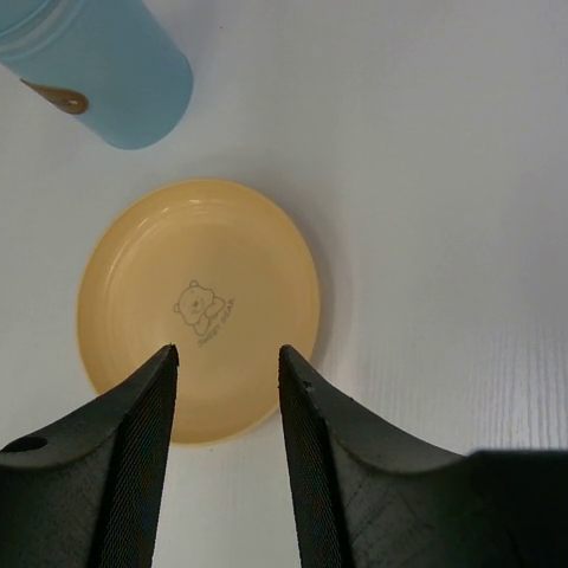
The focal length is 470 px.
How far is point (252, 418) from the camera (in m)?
0.316
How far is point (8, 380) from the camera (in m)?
0.424
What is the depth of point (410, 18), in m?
0.344
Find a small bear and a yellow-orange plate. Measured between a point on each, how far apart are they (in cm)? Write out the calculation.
Small bear: pixel (198, 304), depth: about 36.3 cm
Yellow-orange plate: pixel (204, 269), depth: about 36.5 cm
Gap in the image plane: about 2.8 cm
Depth gap = 36.5 - 36.3 = 0.2 cm
Distance = sqrt(gap in the image plane^2 + depth gap^2) = sqrt(2.8^2 + 0.2^2) = 2.8 cm
